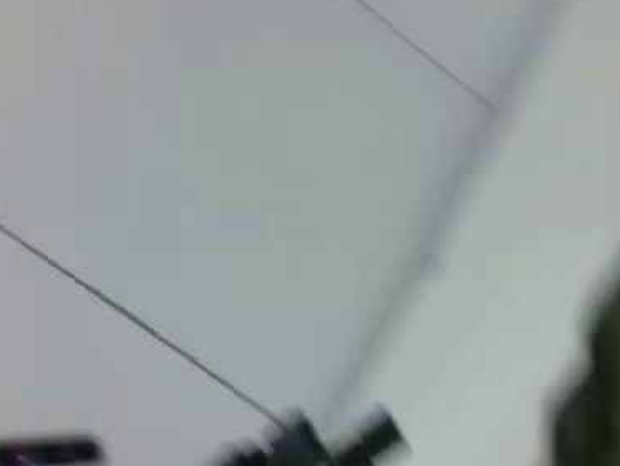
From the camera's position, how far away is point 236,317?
92.1 cm

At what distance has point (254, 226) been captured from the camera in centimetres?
94.4

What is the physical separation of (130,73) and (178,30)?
6.5 cm

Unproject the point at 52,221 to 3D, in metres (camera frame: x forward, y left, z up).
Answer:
(0.880, 0.226, 0.010)

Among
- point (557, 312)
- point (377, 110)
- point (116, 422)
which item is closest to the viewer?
point (557, 312)

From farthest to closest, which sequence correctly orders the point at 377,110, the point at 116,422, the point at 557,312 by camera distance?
the point at 377,110
the point at 116,422
the point at 557,312

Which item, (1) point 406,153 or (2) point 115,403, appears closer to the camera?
(2) point 115,403

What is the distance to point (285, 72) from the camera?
3.224 feet

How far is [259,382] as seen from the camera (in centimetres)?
91.7

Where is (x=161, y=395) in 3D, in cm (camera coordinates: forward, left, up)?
(88.6, 13.2, -14.4)

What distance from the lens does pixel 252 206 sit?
94.7 centimetres

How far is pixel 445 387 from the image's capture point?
75.1 cm

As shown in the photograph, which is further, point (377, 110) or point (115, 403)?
point (377, 110)

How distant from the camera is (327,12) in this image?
3.310 ft

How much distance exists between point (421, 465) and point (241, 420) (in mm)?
244

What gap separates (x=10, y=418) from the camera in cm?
84.1

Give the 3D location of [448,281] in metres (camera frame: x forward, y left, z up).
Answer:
(0.881, -0.121, -0.042)

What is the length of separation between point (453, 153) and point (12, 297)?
0.46m

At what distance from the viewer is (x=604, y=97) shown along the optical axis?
812 millimetres

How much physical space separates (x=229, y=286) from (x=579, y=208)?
0.34 meters

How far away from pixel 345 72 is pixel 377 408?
1.142 feet

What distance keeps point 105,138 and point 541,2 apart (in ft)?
1.63

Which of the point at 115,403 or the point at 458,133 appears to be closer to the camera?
the point at 115,403
